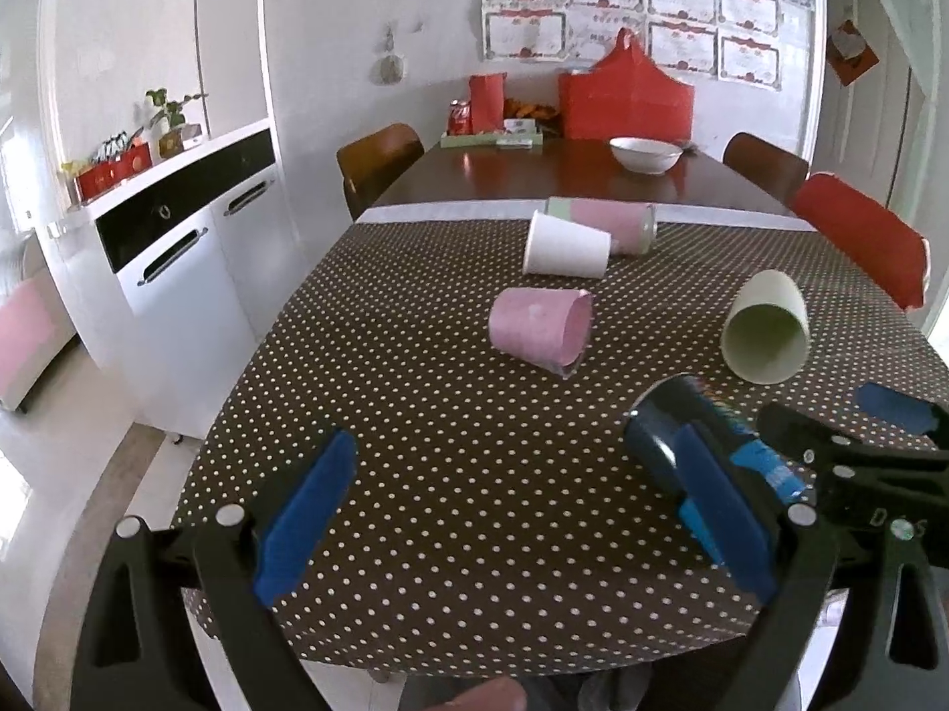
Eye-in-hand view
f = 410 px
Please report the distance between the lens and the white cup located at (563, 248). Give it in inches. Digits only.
16.9
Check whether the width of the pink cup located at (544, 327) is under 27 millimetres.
no
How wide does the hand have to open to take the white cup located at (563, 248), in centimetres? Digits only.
5.8
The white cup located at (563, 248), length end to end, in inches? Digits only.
3.5
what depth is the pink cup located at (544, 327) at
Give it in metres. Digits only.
0.306
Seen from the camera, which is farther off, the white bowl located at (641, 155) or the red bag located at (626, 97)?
red bag
